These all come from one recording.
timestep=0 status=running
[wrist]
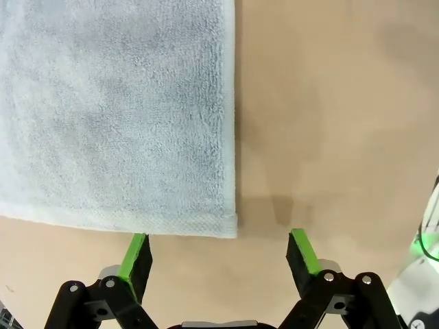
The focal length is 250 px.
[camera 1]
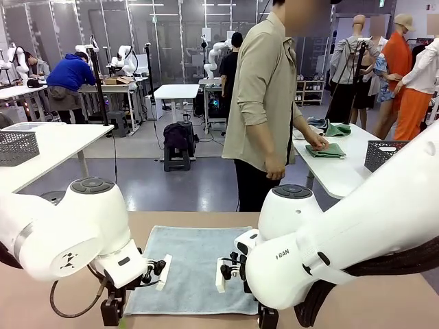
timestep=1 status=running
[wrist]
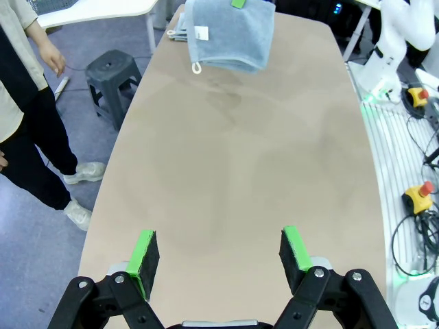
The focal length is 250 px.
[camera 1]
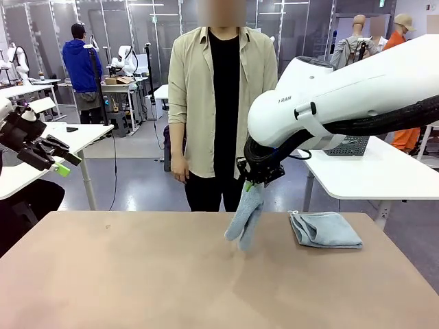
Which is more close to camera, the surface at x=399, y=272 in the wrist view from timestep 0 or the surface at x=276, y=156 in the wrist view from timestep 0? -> The closer one is the surface at x=276, y=156 in the wrist view from timestep 0.
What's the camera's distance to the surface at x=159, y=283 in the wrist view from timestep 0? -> It's about 18.7 cm away.
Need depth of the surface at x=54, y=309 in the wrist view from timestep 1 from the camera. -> 103.9 cm from the camera.
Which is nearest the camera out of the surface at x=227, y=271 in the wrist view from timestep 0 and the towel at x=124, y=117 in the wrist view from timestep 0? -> Should be the towel at x=124, y=117 in the wrist view from timestep 0.
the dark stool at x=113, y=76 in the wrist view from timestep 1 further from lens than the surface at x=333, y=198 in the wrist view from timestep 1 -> yes
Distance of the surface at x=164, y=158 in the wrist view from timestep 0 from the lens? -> 14.2 cm.
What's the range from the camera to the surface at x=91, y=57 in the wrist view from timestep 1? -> I'd say 198.6 cm.
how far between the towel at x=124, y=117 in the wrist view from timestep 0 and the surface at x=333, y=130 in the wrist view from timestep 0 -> roughly 11.8 cm
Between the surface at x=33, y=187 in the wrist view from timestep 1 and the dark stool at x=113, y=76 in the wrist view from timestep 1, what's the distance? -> My estimate is 74.4 cm.
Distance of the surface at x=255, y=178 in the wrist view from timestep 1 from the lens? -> Maybe 48.3 cm.
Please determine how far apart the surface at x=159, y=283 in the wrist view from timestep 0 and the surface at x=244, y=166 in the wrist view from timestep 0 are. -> I get 12.4 cm.
